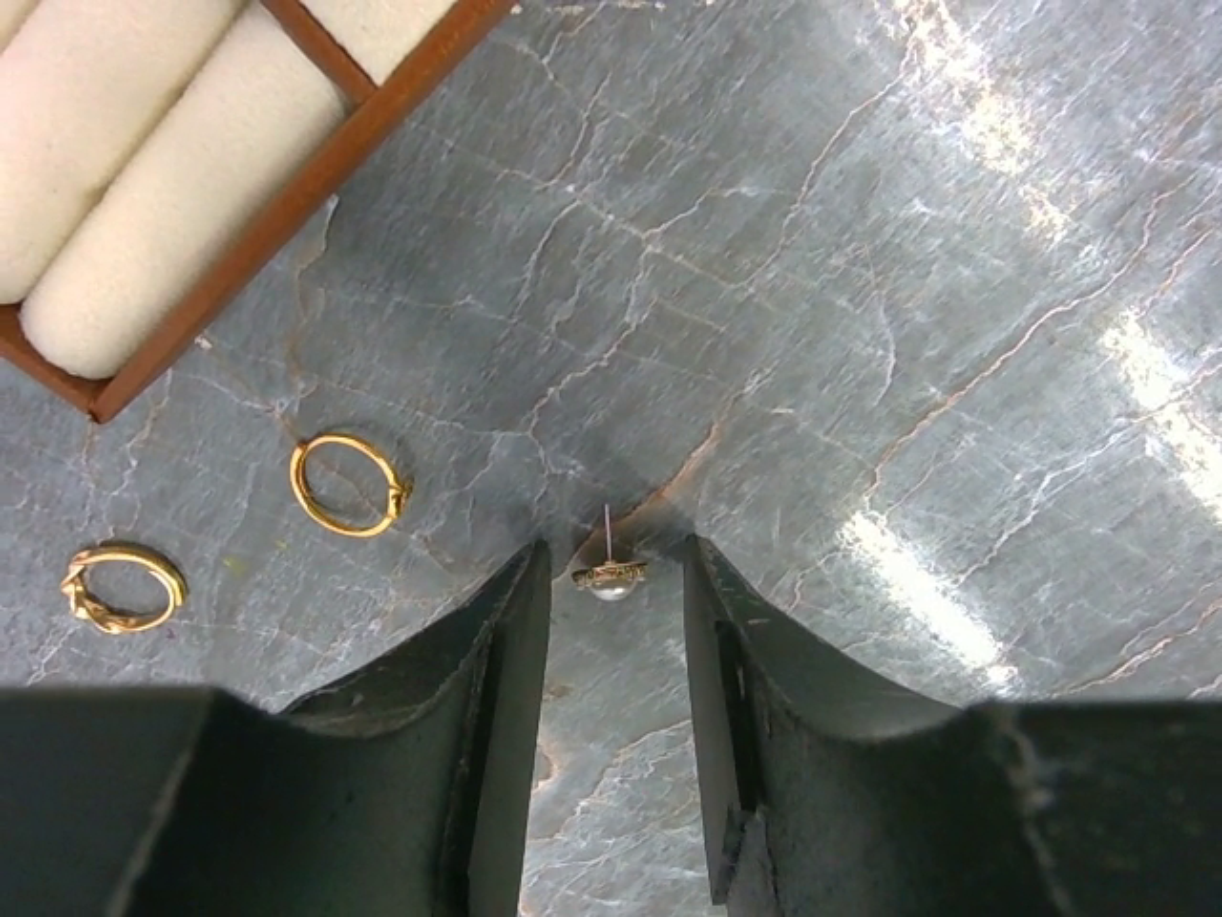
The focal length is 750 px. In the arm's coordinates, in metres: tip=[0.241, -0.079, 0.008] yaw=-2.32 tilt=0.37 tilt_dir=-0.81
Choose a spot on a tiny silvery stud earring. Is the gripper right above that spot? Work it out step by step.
Tiny silvery stud earring: pixel (608, 581)
Where the gripper would land: (614, 555)
Offset right in the image ≈ -0.001 m
Offset up in the image ≈ -0.005 m
Image right, in the arm's axes = (cos(yaw), sin(yaw)) = (cos(-2.32), sin(-2.32)) = (-0.681, -0.732)
Image up, in the arm's axes = (-sin(yaw), cos(yaw)) = (0.732, -0.681)
Move = offset right × image right + offset up × image up = -0.001 × (-0.681, -0.732) + (-0.005) × (0.732, -0.681) = (-0.003, 0.004) m
Goal = tip + move = (0.241, -0.079) + (-0.003, 0.004) = (0.238, -0.075) m
Distance to move = √((-0.003)² + 0.004²) = 0.005 m
Lined up (within 0.02 m)? 0.005 < 0.02, so yes
